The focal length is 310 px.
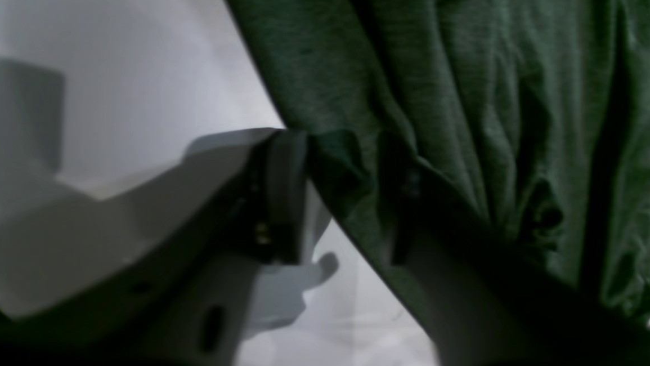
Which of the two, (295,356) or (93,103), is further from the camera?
(295,356)

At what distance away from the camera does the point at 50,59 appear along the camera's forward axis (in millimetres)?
74

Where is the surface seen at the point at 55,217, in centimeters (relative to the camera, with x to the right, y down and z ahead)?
(-7.0, 0.9, 8.3)

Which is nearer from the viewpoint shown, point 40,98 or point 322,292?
point 40,98

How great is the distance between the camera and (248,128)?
0.090 metres

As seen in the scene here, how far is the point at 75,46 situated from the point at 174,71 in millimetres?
21

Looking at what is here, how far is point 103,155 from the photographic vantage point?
3.28 inches

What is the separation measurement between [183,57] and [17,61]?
0.035 m

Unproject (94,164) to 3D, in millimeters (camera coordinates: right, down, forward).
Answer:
(-60, -5, 83)

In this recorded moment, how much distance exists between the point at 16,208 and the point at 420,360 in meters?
0.178

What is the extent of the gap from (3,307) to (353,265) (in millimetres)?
105

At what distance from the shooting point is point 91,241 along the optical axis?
0.087 metres

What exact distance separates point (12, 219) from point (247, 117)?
0.207ft

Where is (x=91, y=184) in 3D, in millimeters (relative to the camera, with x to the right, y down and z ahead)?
(-62, 1, 84)

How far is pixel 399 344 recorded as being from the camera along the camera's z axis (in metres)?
0.154

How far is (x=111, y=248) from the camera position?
8.9 cm

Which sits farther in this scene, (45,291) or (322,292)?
(322,292)

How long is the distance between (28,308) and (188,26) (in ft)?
0.284

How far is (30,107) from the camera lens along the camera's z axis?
0.075m

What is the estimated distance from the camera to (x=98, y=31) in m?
0.076

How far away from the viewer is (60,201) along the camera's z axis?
0.269ft
